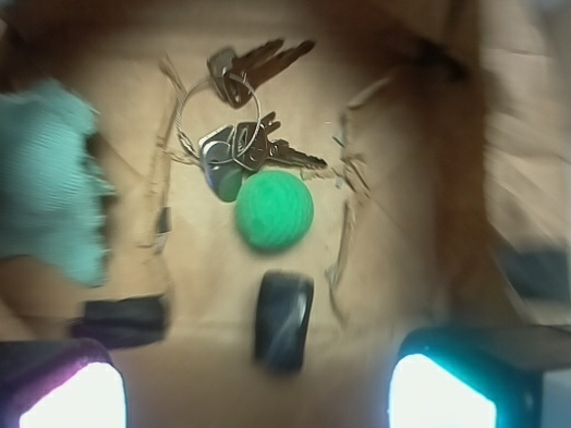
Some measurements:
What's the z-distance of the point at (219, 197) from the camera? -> about 20 cm
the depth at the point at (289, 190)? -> about 17 cm
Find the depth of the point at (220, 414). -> about 19 cm
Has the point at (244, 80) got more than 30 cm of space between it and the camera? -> no
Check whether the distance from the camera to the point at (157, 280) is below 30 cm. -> yes
